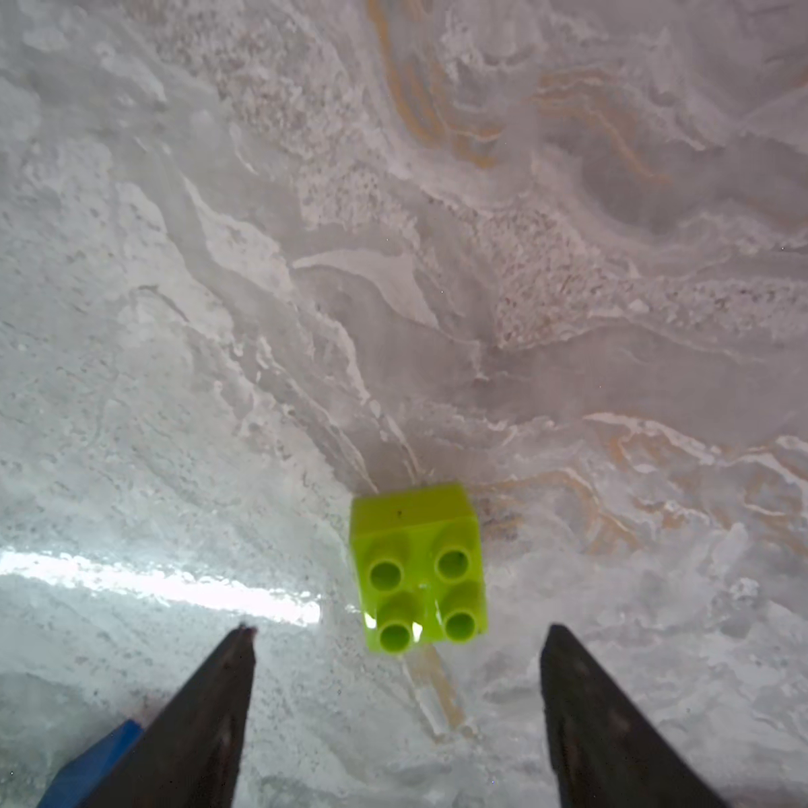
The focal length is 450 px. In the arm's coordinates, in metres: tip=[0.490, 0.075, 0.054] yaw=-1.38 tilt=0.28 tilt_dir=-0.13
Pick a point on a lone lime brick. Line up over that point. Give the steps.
Lone lime brick: pixel (415, 559)
Where the gripper would land: (388, 606)
Offset right in the picture ≈ 0.007 m
Offset up in the picture ≈ 0.010 m
Picture right, in the arm's axes = (cos(yaw), sin(yaw)) = (cos(-1.38), sin(-1.38)) = (0.190, -0.982)
Picture up, in the arm's axes = (-sin(yaw), cos(yaw)) = (0.982, 0.190)
Move = offset right · picture right + offset up · picture up = 0.007 · (0.190, -0.982) + 0.010 · (0.982, 0.190) = (0.011, -0.005) m
Target = tip + move = (0.490, 0.075) + (0.011, -0.005) = (0.501, 0.070) m
Length of the move = √(0.011² + (-0.005)²) = 0.012 m
Lined up before moving (within 0.02 m)? 0.012 < 0.02, so yes
